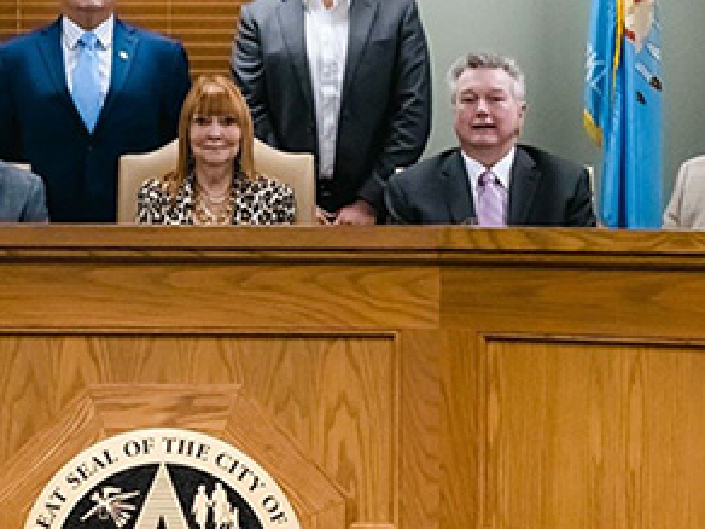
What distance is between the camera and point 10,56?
4.87m

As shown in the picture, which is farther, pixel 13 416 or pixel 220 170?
pixel 220 170

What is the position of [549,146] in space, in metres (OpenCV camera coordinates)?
(0.64, -0.38, 6.39)

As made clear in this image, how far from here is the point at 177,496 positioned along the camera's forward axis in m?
3.06

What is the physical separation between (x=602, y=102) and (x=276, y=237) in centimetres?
303

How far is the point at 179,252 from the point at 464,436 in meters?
0.54

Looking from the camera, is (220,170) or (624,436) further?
(220,170)

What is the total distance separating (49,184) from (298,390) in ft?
6.15

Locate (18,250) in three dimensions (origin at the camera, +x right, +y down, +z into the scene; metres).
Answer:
(-0.53, -0.02, 3.09)

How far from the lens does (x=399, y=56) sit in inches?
196

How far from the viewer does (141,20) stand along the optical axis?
628cm

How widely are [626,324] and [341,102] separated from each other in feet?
6.65

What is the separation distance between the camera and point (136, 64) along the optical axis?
15.9ft

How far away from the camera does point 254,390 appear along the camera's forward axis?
122 inches

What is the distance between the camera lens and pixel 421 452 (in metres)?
3.12

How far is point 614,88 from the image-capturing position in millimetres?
5862

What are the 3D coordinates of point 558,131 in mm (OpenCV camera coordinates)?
(666, -429, 6374)

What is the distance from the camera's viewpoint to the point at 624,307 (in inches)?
121

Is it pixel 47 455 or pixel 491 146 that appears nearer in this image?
pixel 47 455

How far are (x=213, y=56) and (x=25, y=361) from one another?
131 inches

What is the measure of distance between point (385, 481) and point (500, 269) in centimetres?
39
